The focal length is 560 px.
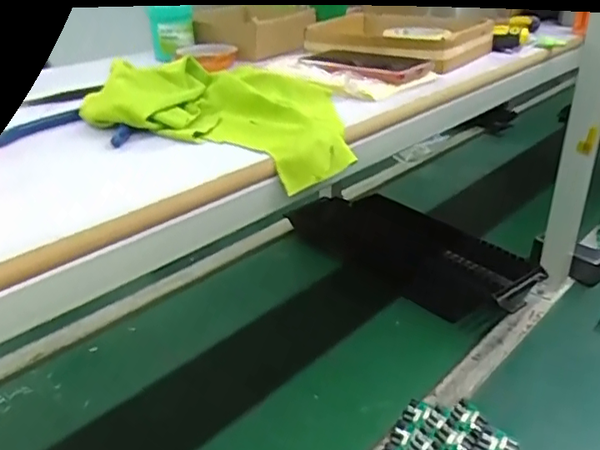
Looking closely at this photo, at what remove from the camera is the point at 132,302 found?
3.456ft

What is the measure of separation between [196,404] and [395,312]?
1.240 feet

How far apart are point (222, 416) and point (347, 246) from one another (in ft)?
1.581

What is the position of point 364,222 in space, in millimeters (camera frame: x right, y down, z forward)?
(134, -6, 1167)

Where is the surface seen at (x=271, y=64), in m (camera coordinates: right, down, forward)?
(-0.035, -0.198, 0.691)

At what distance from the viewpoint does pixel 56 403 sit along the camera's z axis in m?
0.825

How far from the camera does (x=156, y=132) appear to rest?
0.501 metres

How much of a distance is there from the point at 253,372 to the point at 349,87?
0.511m

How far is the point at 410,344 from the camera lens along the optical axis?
998 millimetres

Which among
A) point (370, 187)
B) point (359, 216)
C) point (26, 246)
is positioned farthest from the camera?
point (370, 187)

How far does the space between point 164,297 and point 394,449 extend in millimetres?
568

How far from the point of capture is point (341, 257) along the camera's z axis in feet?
3.968

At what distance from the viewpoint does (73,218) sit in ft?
1.671

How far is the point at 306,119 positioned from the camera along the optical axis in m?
0.499

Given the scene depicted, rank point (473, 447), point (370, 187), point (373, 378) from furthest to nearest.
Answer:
point (370, 187) > point (373, 378) > point (473, 447)

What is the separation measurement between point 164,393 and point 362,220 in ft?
1.824

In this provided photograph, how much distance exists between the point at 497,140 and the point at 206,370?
1.312 meters

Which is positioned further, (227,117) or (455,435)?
(455,435)

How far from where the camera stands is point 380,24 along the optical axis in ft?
3.089

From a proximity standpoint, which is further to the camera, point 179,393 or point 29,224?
point 179,393

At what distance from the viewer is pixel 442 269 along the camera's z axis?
40.66 inches

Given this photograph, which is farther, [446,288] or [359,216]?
[359,216]

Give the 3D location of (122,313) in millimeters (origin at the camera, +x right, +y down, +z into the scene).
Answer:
(-328, 164, 1035)
